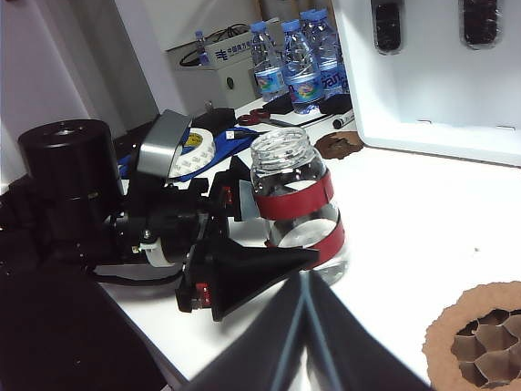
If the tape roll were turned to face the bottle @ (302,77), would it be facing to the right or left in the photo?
right
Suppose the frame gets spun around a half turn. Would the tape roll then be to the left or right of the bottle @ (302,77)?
right
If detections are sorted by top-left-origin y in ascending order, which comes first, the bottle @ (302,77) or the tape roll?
the bottle
